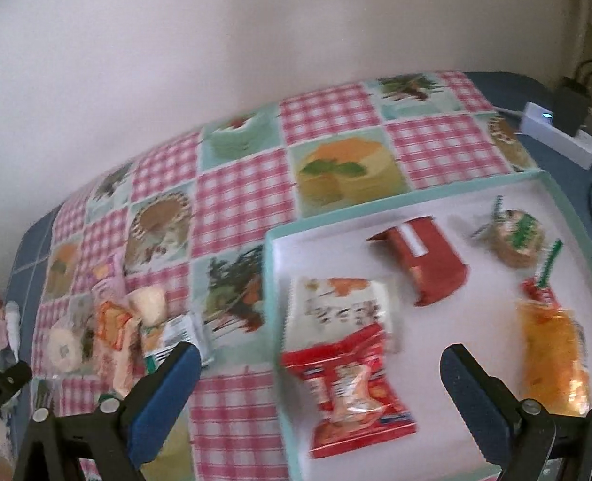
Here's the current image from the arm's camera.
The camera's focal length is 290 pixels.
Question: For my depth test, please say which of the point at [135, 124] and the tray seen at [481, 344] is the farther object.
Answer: The more distant is the point at [135, 124].

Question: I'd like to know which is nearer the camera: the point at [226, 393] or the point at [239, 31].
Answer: The point at [226, 393] is closest.

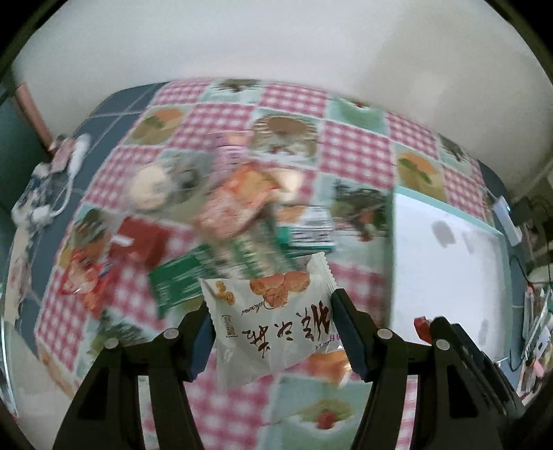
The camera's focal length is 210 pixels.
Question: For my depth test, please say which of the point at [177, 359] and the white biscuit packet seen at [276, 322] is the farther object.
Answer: The more distant is the white biscuit packet seen at [276, 322].

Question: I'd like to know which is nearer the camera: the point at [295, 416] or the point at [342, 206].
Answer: The point at [295, 416] is closest.

